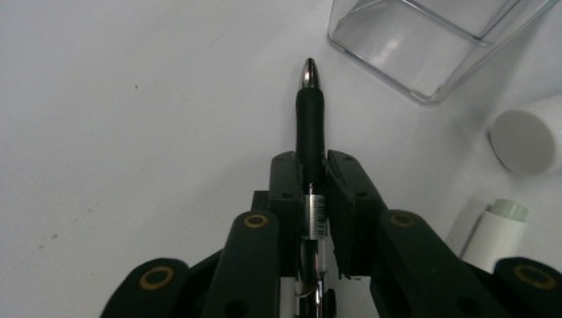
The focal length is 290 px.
**point (x=333, y=73) further from lens than the black pen at (x=309, y=119)
Yes or no?**
yes

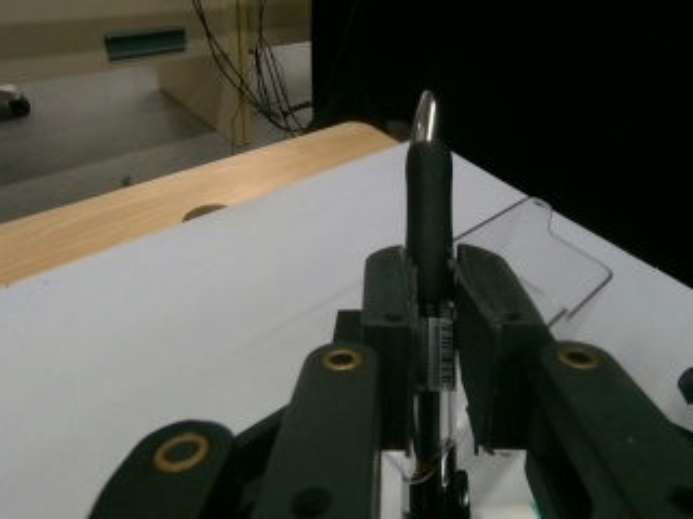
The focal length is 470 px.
**the black pen at (x=427, y=204) further from lens than point (x=163, y=349)
Yes or no?**
no

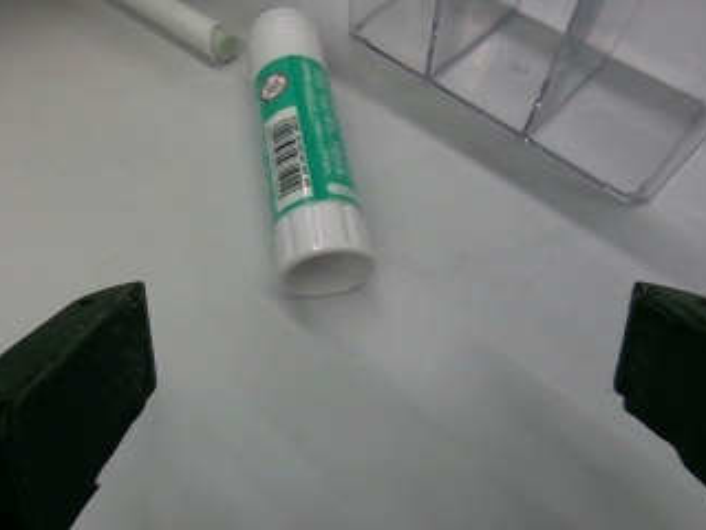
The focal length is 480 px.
**point (x=576, y=334) further from lens than the thin white stick at (x=177, y=25)
Yes or no?**
no

